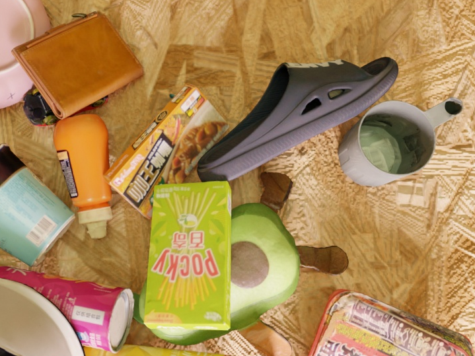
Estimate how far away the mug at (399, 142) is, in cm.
69.9
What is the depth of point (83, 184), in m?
0.697
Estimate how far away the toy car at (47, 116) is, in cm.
76.1
